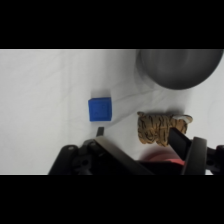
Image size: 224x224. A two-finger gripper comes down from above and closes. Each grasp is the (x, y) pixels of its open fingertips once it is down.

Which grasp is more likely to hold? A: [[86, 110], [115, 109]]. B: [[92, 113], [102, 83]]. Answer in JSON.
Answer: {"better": "A", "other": "finger_hits_object"}

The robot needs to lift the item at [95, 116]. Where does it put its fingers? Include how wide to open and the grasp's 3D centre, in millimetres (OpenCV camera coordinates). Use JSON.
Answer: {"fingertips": [[87, 108], [114, 108]], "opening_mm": 77, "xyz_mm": [-32, -14, 335]}

